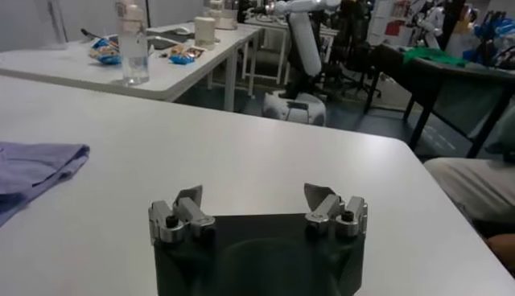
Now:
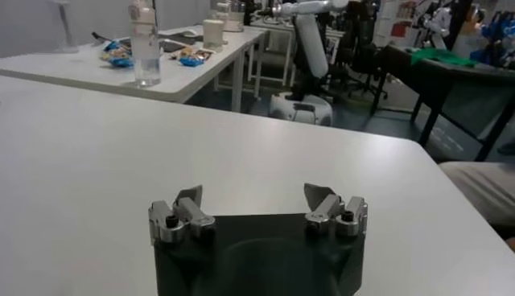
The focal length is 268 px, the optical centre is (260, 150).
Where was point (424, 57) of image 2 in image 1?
[416, 56]
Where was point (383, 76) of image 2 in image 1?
[376, 74]
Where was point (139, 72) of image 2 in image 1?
[127, 70]
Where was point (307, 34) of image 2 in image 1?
[301, 32]
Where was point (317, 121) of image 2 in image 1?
[310, 119]
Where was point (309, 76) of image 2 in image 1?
[303, 75]
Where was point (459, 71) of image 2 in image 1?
[450, 70]
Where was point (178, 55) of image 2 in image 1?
[168, 52]
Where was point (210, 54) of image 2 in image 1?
[201, 52]
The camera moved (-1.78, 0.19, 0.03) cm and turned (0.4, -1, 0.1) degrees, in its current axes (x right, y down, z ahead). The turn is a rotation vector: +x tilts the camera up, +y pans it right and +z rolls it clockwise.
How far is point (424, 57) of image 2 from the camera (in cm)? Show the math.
Same point in image 1: (416, 56)
Lens distortion: small
Without the rotation = (416, 56) rotated by (-0.4, 1, -0.1) degrees = (422, 57)
Parallax in x = 422 - 424 = -2 px, too small to triangulate
Depth: about 211.5 cm
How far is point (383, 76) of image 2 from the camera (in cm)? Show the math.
Same point in image 1: (376, 74)
Lens distortion: small
Without the rotation = (376, 74) rotated by (-0.4, 1, -0.1) degrees = (381, 75)
Parallax in x = 381 - 383 = -2 px, too small to triangulate
Depth: about 287.3 cm
